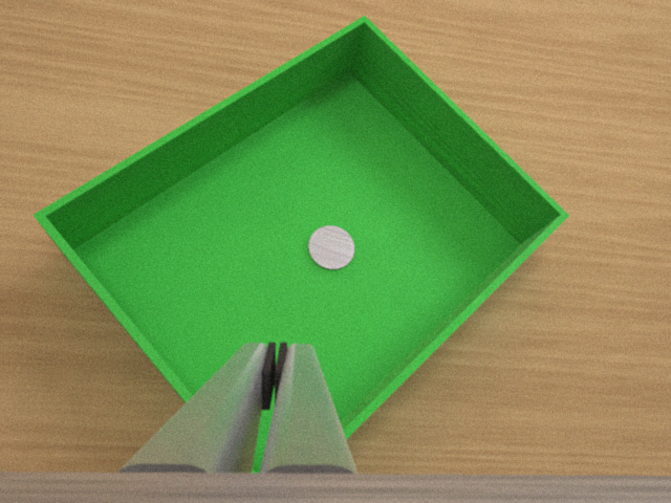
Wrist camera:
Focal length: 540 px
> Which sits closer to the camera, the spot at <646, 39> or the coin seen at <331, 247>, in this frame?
coin seen at <331, 247>
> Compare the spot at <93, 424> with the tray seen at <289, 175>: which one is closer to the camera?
spot at <93, 424>
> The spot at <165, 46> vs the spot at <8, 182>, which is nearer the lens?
spot at <8, 182>
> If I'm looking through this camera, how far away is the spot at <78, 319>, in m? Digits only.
0.260
